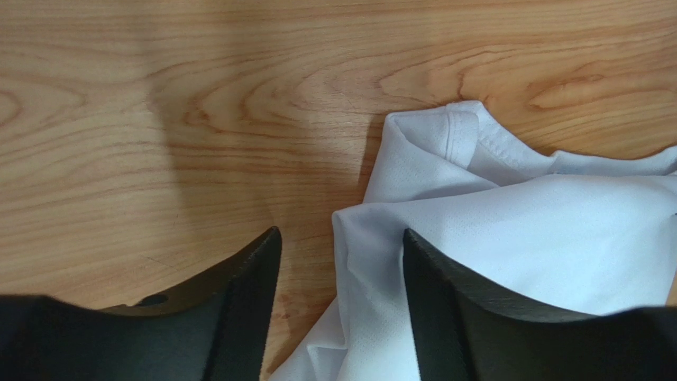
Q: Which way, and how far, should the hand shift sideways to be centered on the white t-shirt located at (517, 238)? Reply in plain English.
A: Approximately 8.0 centimetres right.
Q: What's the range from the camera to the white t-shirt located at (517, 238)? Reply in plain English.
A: The depth is 15.6 centimetres.
